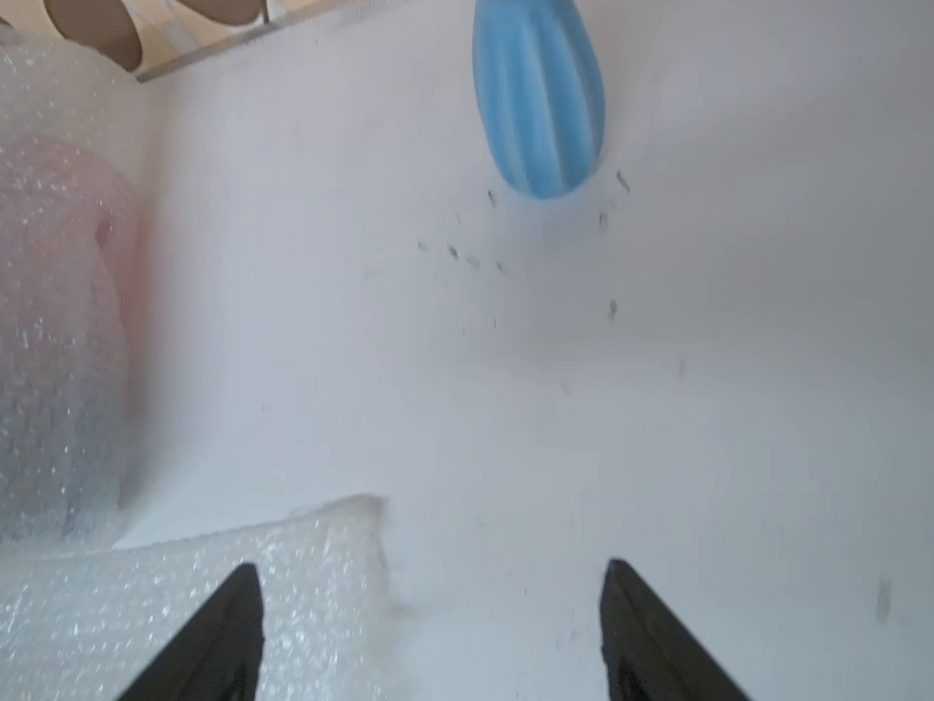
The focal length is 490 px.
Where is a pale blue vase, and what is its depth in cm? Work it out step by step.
Position in the image: (540, 94)
Opposite edges: (473, 62), (586, 34)
Apparent span = √((586 - 473)² + (62 - 34)²) = 116 px
Actual span ≈ 4.9 cm
Distance from the camera = focal length × actual span / apparent span = 490 × 4.9 / 116 = 20.7 cm
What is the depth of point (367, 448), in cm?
27.1
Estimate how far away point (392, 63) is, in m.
0.367
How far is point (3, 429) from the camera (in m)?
0.253
